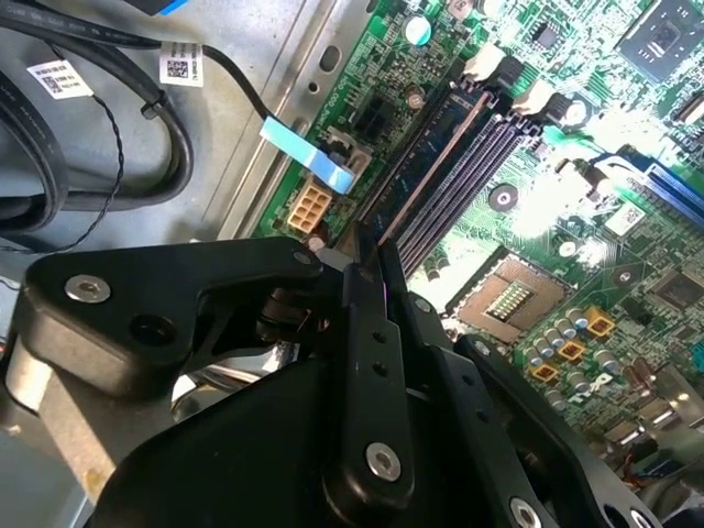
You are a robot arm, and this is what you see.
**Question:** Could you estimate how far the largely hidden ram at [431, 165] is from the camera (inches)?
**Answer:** ~6.3 inches

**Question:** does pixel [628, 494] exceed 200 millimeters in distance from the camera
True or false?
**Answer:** false

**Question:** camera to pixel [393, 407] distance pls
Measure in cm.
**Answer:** ~7.4 centimeters

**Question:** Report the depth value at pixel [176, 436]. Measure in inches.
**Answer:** ~2.4 inches

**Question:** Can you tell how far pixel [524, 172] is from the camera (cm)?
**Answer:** ~17.0 centimeters

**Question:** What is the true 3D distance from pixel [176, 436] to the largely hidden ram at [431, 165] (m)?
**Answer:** ~0.127 meters

